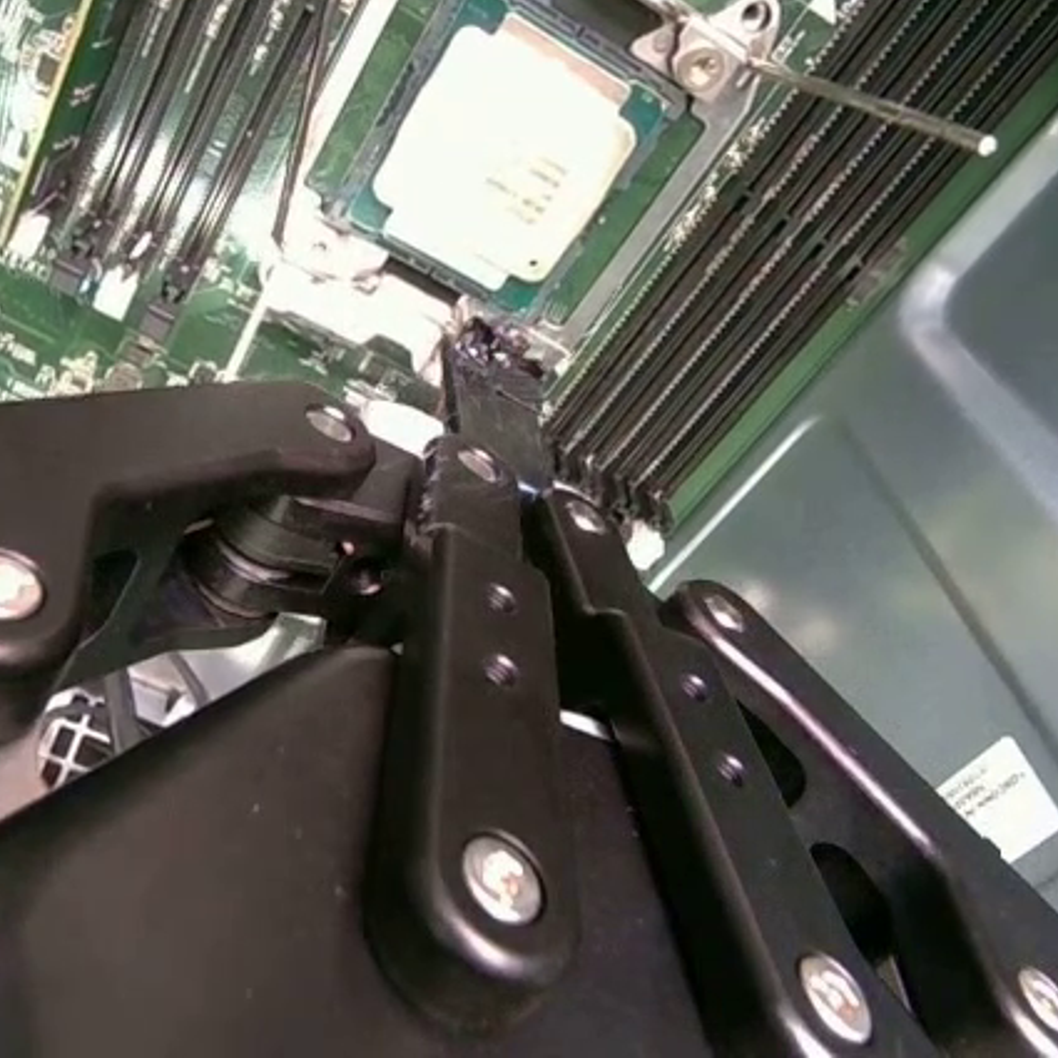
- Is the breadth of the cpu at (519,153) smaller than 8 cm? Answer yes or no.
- Yes.
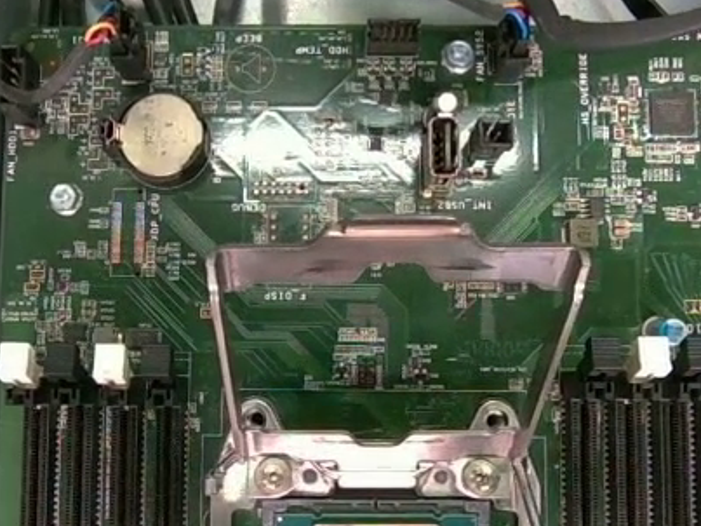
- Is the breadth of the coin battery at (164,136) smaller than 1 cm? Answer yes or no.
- No.
